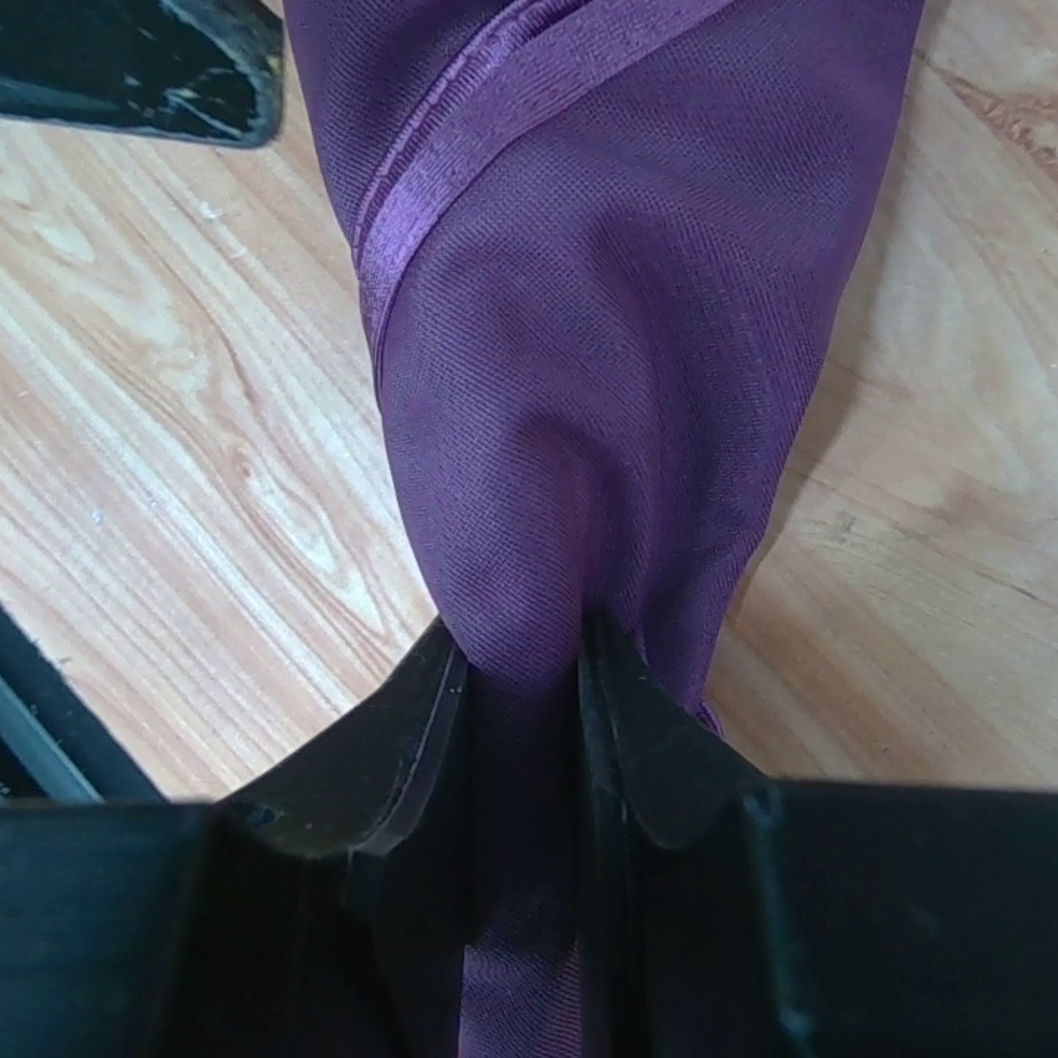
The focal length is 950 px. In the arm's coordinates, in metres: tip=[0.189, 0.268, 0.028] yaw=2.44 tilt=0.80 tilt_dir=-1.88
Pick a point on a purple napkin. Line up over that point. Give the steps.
Purple napkin: at (601, 159)
Where the gripper would land: (554, 609)
Error right in the picture ≈ 0.020 m
Error up in the picture ≈ 0.066 m
Picture right, in the arm's axes = (cos(yaw), sin(yaw)) = (cos(2.44), sin(2.44)) = (-0.764, 0.645)
Picture up, in the arm's axes = (-sin(yaw), cos(yaw)) = (-0.645, -0.764)
Move = error right × picture right + error up × picture up = 0.020 × (-0.764, 0.645) + 0.066 × (-0.645, -0.764) = (-0.058, -0.038) m
New position = tip + move = (0.189, 0.268) + (-0.058, -0.038) = (0.131, 0.230) m
Length of the move = √((-0.058)² + (-0.038)²) = 0.069 m
Lined up already (within 0.02 m)? 0.069 ≥ 0.02, so no
